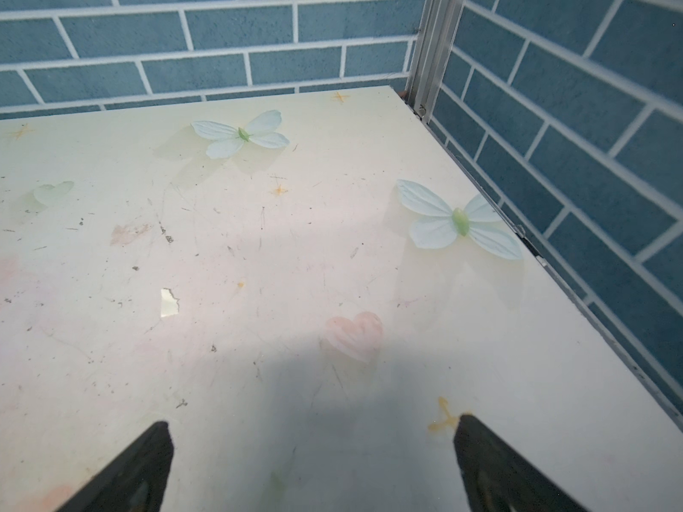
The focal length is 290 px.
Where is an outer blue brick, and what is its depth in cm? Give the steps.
Position in the image: (129, 34)
Edges: (69, 37), (182, 32)
Size in pixels = sqrt((182 - 69)^2 + (37 - 32)^2) = 113 px
Physical size ≈ 11.9 cm
Depth = focal length * physical size / size in pixels = 290 * 11.9 / 113 = 30.5 cm
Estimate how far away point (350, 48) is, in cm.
37.1
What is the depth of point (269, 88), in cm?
38.8
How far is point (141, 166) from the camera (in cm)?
29.3
